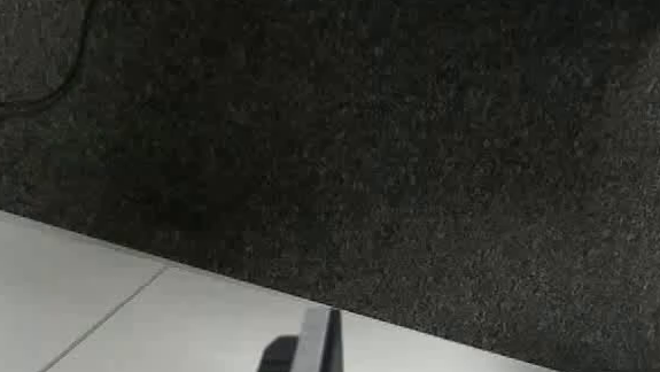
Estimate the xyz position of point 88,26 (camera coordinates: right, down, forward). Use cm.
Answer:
(-37.3, -24.6, 128.7)

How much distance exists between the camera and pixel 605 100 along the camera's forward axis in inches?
46.47

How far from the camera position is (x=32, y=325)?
0.941 m

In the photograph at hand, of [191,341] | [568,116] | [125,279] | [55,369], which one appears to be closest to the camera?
[55,369]

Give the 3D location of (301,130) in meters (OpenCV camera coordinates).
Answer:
(-0.043, -0.087, 1.265)

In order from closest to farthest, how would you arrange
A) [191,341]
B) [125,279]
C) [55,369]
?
[55,369], [191,341], [125,279]

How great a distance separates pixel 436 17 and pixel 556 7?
0.178 meters

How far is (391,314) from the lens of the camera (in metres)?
1.295

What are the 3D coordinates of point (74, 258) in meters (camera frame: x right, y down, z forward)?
(-0.364, 0.107, 1.158)

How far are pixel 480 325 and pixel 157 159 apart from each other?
59.4cm

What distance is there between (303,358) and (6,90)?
131.0cm

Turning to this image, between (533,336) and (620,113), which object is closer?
(620,113)

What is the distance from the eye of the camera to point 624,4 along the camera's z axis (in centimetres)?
114.8

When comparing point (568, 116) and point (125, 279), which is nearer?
point (125, 279)

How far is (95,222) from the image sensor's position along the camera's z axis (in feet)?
4.409

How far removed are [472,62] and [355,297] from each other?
0.425 meters

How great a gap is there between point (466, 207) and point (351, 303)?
0.822ft

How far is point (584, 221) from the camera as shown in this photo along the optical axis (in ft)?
4.010

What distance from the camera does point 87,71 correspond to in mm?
1301

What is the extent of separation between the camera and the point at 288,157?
4.186 ft

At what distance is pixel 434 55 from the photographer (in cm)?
121.0

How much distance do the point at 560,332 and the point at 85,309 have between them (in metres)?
0.736

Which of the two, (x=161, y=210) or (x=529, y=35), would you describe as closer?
(x=529, y=35)
